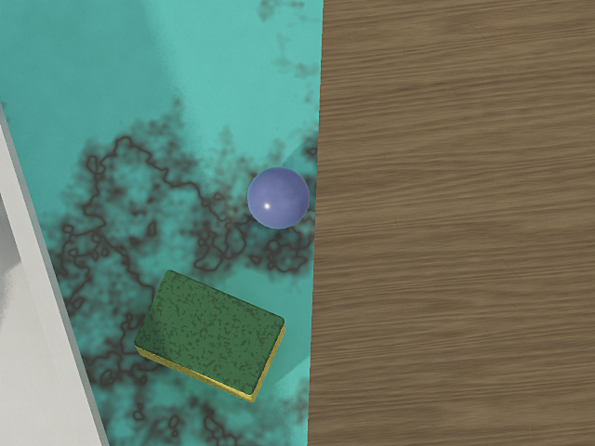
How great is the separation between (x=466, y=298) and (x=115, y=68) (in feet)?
2.873

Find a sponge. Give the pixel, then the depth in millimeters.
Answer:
[210, 335], 1176 millimeters

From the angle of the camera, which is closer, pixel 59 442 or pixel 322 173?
pixel 59 442

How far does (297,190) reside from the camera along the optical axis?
120.2 centimetres

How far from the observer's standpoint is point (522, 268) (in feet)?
6.771

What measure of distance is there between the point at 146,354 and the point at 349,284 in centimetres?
87.9

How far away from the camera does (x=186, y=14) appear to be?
4.186ft

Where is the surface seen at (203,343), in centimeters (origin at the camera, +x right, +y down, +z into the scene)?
(-6.2, 8.0, 117.5)

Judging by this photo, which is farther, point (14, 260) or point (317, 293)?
point (317, 293)

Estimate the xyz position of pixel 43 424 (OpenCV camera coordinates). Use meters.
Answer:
(-0.171, 0.136, 1.199)

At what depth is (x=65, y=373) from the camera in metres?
1.135

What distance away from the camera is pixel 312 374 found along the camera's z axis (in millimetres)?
2033

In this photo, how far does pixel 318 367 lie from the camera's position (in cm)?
203.5

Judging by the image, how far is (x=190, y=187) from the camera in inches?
48.95

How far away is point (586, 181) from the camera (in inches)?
82.27

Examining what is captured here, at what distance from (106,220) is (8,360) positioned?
0.387 ft

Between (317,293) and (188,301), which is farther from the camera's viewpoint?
(317,293)

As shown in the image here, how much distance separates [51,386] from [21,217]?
0.406 feet
